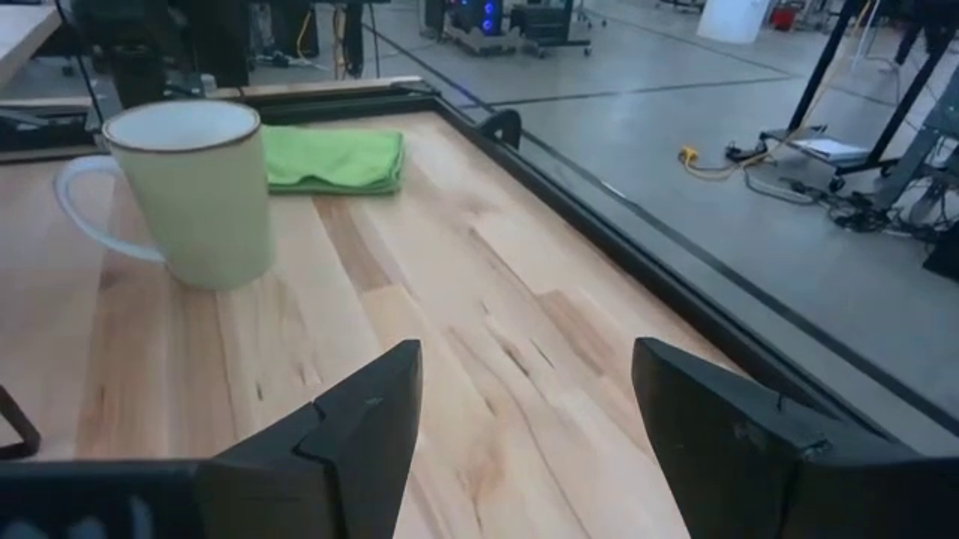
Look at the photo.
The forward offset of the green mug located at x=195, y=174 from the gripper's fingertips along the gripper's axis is 217 millimetres.
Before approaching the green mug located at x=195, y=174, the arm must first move 195 millimetres left and 5 millimetres up.
